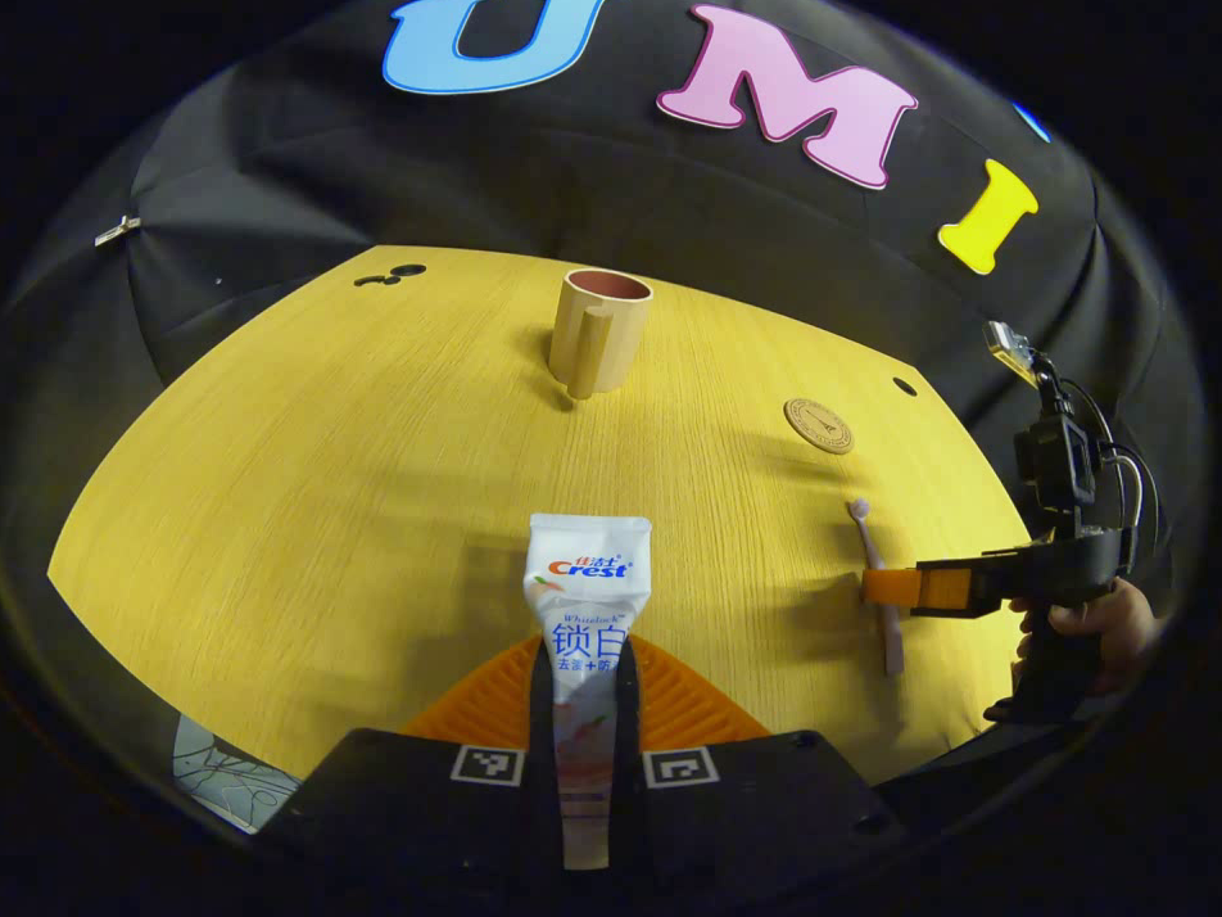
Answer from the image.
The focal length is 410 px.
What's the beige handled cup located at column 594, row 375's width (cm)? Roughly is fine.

About 7 cm.

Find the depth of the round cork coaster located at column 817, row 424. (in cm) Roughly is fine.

39 cm.

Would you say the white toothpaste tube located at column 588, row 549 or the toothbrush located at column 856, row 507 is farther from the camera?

The toothbrush is more distant.

